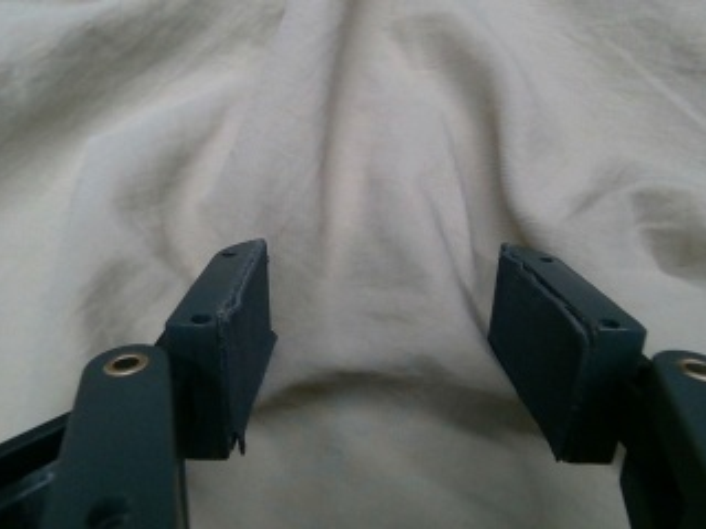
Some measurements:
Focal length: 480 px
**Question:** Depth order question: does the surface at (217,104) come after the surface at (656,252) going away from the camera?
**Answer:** Yes.

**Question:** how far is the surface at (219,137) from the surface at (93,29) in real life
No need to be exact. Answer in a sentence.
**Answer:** The segment joining the surface at (93,29) and the surface at (219,137) has a length of 6 cm.

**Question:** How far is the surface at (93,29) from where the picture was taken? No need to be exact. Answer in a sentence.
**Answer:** The distance between the lens and the surface at (93,29) is 17 cm.

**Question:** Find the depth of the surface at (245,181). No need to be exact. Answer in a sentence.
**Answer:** The surface at (245,181) appears at a camera distance of 15 cm.

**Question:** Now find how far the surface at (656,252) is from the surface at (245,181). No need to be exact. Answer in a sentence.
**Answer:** Measured point to point, the surface at (245,181) and the surface at (656,252) are 13 cm apart.

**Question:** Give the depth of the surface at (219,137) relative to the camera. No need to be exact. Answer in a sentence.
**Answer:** In this image, the depth of the surface at (219,137) is roughly 17 cm.

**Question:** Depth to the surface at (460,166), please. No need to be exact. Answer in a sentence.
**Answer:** The surface at (460,166) has a depth from the camera of 16 cm.

